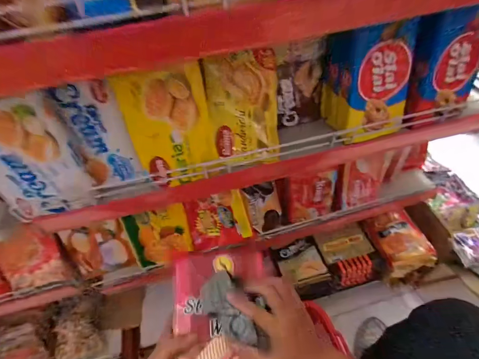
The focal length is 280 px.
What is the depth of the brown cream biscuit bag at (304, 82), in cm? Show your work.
Edges: (301, 41), (303, 123)
True span ~ 15.0 cm
Apparent span = sqrt((303 - 301)**2 + (123 - 41)**2) = 82 px
Distance from the camera = focal length * true span / apparent span = 280 * 15.0 / 82 = 51.2 cm
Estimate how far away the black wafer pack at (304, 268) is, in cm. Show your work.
Edges: (289, 243), (318, 298)
True span ~ 18.1 cm
Apparent span = sqrt((318 - 289)**2 + (298 - 243)**2) = 62 px
Distance from the camera = focal length * true span / apparent span = 280 * 18.1 / 62 = 81.7 cm
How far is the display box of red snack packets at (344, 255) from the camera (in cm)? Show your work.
Edges: (336, 229), (363, 283)
True span ~ 18.1 cm
Apparent span = sqrt((363 - 336)**2 + (283 - 229)**2) = 60 px
Distance from the camera = focal length * true span / apparent span = 280 * 18.1 / 60 = 84.5 cm
